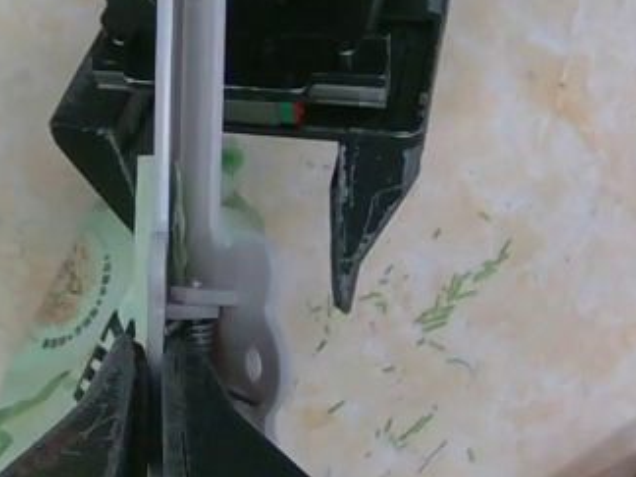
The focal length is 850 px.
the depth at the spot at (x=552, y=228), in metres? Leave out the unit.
0.477

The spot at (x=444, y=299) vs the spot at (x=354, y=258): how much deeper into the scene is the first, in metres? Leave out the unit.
0.200

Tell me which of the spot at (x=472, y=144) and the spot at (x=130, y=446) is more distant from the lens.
spot at (x=472, y=144)

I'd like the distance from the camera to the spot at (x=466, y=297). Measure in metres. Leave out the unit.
0.466

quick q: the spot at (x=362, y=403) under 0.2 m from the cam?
no

